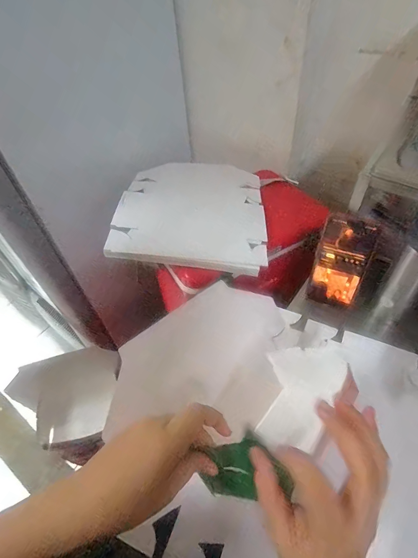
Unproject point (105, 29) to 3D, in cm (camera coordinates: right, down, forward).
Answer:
(-24.1, -57.8, 74.5)

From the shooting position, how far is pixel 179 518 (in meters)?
0.38

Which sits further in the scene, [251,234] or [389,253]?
[251,234]

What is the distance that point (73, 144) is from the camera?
2.643 ft

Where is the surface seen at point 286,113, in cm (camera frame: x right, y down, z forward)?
(17.5, -37.2, 72.6)

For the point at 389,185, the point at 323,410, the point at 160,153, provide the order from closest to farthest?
the point at 323,410 < the point at 389,185 < the point at 160,153

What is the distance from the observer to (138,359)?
36.1cm

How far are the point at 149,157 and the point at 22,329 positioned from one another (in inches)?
45.78

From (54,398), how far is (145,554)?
1.751 feet

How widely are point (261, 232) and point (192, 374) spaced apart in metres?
0.36

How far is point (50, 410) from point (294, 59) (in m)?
0.96

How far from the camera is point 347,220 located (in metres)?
0.47

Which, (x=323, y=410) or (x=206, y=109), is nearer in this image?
(x=323, y=410)

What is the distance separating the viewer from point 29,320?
1.62 metres

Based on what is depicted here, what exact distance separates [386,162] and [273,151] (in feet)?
1.36

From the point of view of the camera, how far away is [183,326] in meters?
0.40

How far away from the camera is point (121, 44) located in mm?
794

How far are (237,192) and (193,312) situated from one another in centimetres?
39.4

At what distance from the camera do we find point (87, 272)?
981 mm

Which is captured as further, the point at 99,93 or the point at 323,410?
the point at 99,93

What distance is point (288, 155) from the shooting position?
30.62 inches

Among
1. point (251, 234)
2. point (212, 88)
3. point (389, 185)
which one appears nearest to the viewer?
point (389, 185)

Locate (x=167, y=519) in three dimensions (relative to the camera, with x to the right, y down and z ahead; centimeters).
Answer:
(-4.8, 28.0, 37.4)
